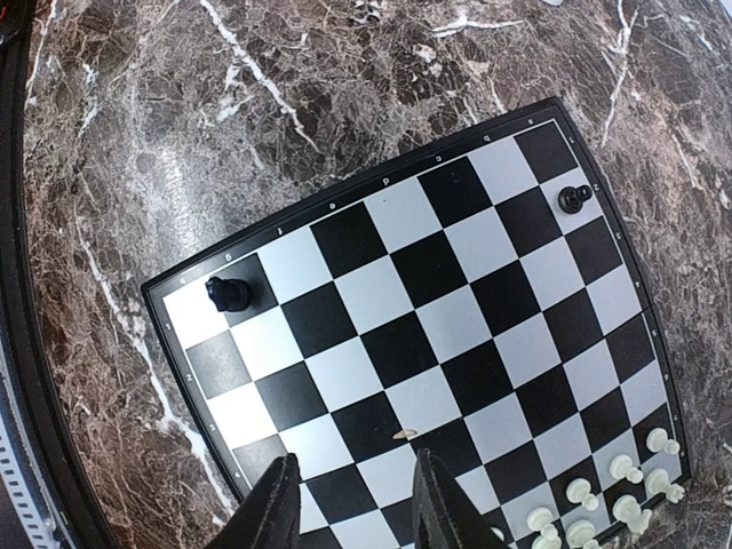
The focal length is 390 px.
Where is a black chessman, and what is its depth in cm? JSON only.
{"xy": [230, 294], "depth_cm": 19.0}
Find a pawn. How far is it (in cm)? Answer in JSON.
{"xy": [621, 468], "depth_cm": 18.1}
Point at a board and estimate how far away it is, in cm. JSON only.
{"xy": [432, 302], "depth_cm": 19.9}
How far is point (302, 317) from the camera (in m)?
0.203
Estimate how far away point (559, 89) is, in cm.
22.0
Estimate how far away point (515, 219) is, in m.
0.200
